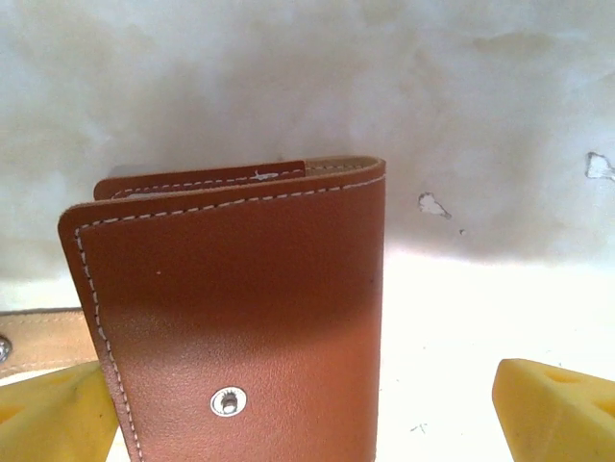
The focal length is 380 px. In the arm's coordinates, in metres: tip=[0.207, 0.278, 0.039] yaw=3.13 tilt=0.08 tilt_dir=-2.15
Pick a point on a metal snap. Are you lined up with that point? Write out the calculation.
Metal snap: pixel (229, 399)
Going straight down, the gripper lands at: (310, 378)
Error right in the image ≈ -0.020 m
Error up in the image ≈ -0.003 m
Image right, in the arm's axes = (cos(yaw), sin(yaw)) = (cos(3.13), sin(3.13)) = (-1.000, 0.012)
Image up, in the arm's axes = (-sin(yaw), cos(yaw)) = (-0.012, -1.000)
Move = error right · image right + error up · image up = -0.020 · (-1.000, 0.012) + (-0.003) · (-0.012, -1.000) = (0.020, 0.003) m
Goal = tip + move = (0.207, 0.278) + (0.020, 0.003) = (0.227, 0.281) m
Distance to move = √(0.020² + 0.003²) = 0.02022 m
Lined up (within 0.02 m)? 0.02022 ≥ 0.02, so no
